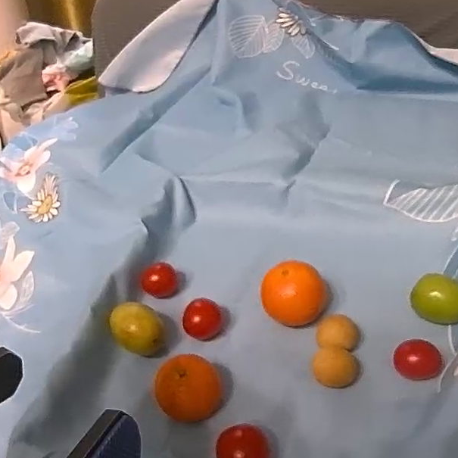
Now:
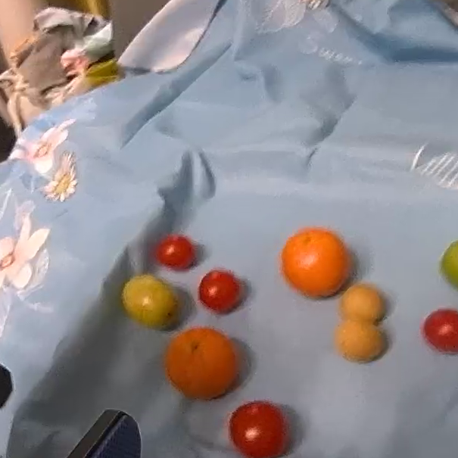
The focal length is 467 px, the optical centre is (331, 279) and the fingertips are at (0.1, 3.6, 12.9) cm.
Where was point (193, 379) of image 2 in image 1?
[179, 403]
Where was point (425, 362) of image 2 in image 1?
[394, 388]
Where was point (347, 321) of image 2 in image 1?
[323, 349]
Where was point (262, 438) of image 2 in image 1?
out of view
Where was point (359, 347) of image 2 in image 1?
[334, 374]
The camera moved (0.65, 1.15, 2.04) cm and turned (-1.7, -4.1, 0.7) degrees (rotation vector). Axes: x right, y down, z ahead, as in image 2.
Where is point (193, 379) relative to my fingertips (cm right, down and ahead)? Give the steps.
Same point in image 1: (179, 403)
Lens distortion: too large to triangulate
Estimated depth ≈ 24.3 cm
Right of the camera ≈ -7.6 cm
Down from the camera ≈ 5.5 cm
Offset = (right, down, depth) − fingertips = (-7.6, 5.5, 24.3) − (0.1, 3.6, 12.9) = (-7.7, 1.9, 11.4) cm
Would the fingertips close on that exact spot? no
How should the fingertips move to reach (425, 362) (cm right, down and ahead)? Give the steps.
Same point in image 1: (394, 388)
Lens distortion: too large to triangulate
Estimated depth ≈ 26.4 cm
Right of the camera = (x − centre x) × depth ÷ focal length = (425 − 331) × 26.4 ÷ 467 = 5.3 cm
Down from the camera = (y − centre y) × depth ÷ focal length = (362 − 279) × 26.4 ÷ 467 = 4.7 cm
Offset = (right, down, depth) − fingertips = (5.3, 4.7, 26.4) − (0.1, 3.6, 12.9) = (5.2, 1.1, 13.5) cm
Would the fingertips close on that exact spot? no
